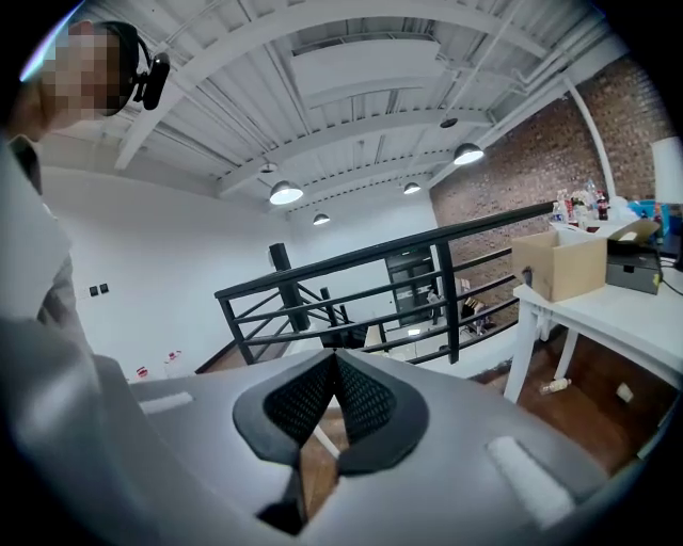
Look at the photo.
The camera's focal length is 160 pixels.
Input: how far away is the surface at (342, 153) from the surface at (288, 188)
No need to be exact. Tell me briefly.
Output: Looks like 1.9 metres.
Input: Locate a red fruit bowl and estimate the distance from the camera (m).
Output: This photo doesn't show any red fruit bowl.
